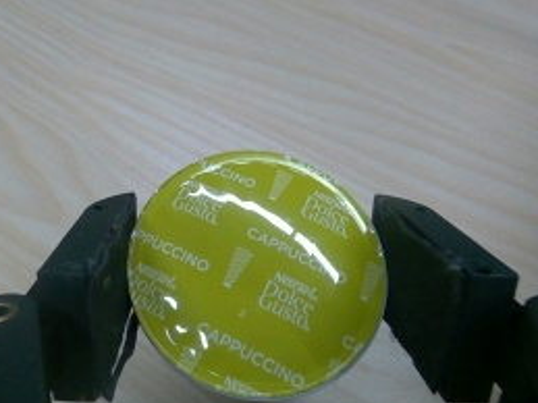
The yellow-green Cappuccino capsule — how wide is it in reality (inches)? Round it.
2 inches.
